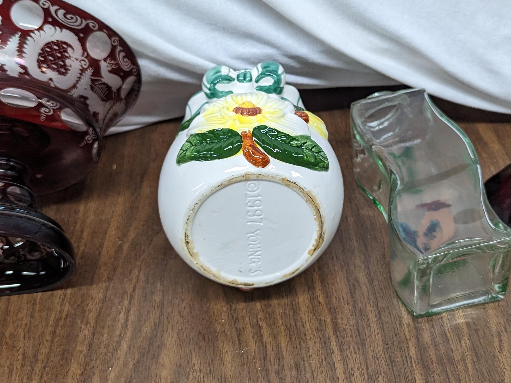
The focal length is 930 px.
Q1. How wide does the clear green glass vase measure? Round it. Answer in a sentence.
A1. The clear green glass vase is roughly 8 cm across.

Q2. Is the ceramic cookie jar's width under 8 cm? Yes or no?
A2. no

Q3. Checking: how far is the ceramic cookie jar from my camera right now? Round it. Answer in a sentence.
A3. The image puts the ceramic cookie jar at a depth of 60 cm.

